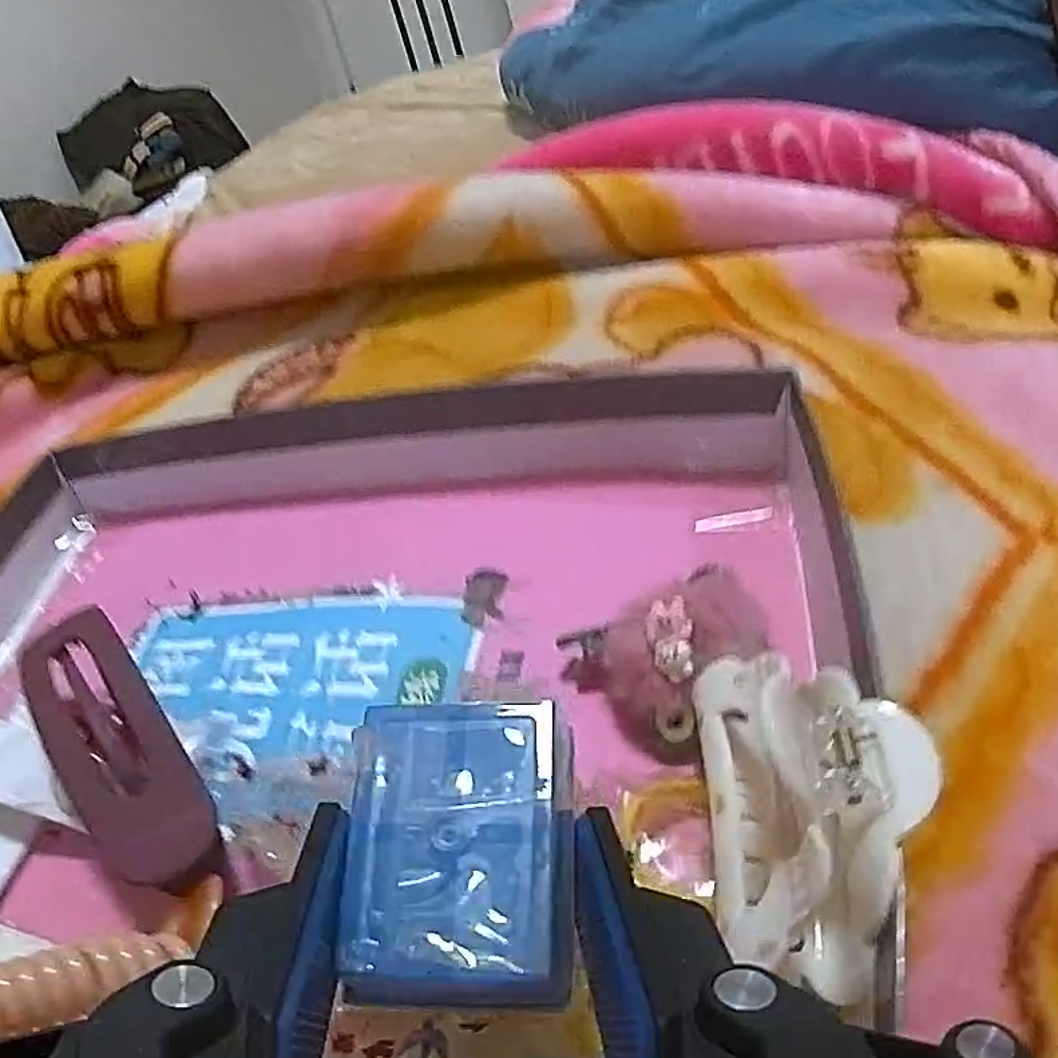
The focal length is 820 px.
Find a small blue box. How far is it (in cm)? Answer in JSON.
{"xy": [456, 880], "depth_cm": 10.3}
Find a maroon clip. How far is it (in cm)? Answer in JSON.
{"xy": [115, 753], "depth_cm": 19.7}
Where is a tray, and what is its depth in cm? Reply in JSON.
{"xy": [308, 566], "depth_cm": 27.9}
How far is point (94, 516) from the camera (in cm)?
33.7
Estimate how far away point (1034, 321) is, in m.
0.284
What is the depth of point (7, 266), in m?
1.292
